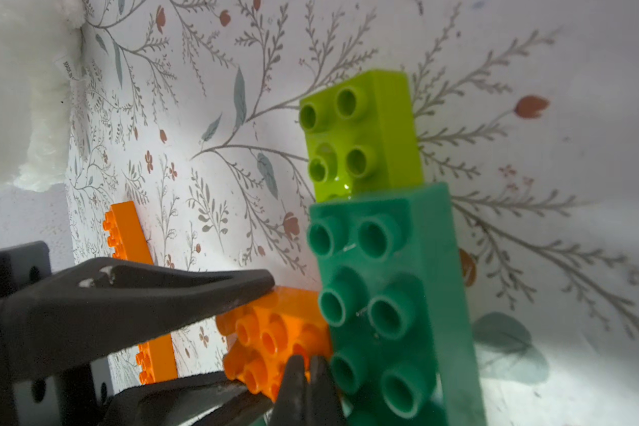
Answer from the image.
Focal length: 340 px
Horizontally, is the lime green brick near (358, 117) to the left or right of the gripper in the frame? right
To reach the orange brick near (124, 228), does the lime green brick near (358, 117) need to go left or right, judging by the image? left
which direction in depth does the orange brick near (124, 228) travel to get to the lime green brick near (358, 117): farther from the camera or closer to it? closer
Direction in the image for moving the orange brick near (124, 228) to the lime green brick near (358, 117)? Answer up or down. up
